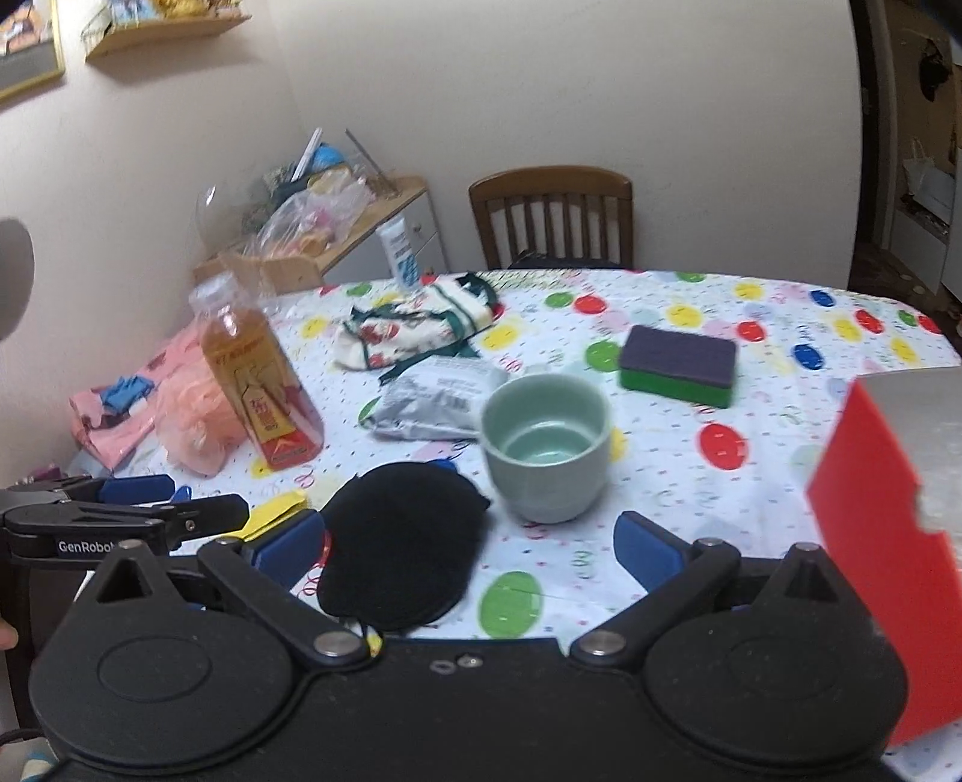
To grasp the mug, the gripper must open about 73 millimetres.
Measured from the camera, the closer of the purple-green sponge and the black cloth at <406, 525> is the black cloth.
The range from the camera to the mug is 316 millimetres.
